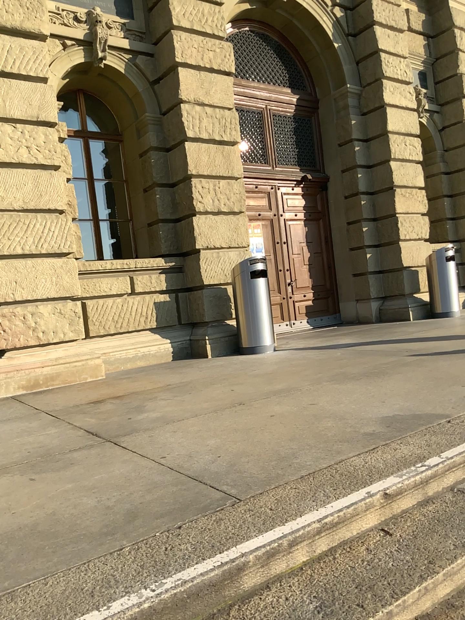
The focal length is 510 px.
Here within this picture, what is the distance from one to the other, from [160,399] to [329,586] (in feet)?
8.58

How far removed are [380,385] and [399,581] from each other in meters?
2.33

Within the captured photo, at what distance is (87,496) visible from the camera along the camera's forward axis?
2.15 metres

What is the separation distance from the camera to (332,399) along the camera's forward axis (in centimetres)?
348

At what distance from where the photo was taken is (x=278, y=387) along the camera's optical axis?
413cm

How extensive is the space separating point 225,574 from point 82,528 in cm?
60

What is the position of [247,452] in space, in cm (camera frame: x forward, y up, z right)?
(252, -73, 8)

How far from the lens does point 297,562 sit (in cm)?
171

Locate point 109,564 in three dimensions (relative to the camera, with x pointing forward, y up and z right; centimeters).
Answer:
(157, -80, -37)

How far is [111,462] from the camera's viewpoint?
8.44 feet

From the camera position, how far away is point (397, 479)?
2023 mm

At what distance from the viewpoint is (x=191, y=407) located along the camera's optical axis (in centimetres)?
367

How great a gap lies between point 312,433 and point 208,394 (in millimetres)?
1496

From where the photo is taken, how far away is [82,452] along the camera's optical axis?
2777mm

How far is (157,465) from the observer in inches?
97.3

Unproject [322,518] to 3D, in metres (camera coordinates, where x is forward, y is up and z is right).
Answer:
(1.81, -0.76, 0.32)

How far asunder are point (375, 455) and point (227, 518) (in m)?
0.80
